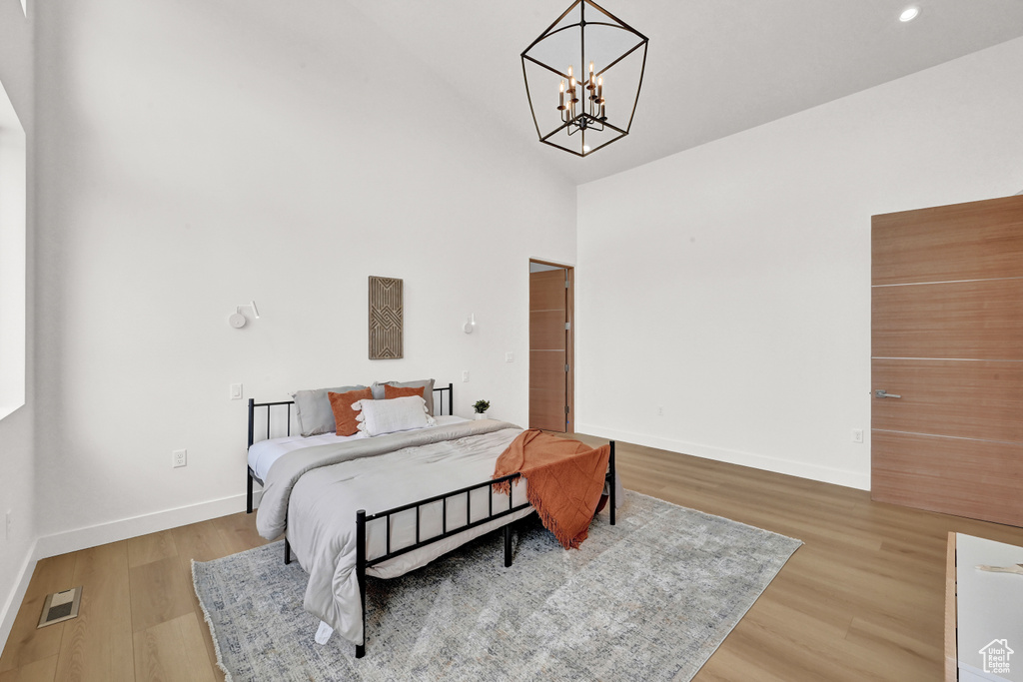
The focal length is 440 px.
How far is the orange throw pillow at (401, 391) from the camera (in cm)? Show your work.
Endpoints: (384, 391), (423, 393)
Actual span ≈ 31.9 cm
Span in the image = √((423 − 384)² + (393 − 391)²) = 39 px
Distance = focal length × actual span ÷ span in the image = 440 × 31.9 ÷ 39 = 359.9 cm
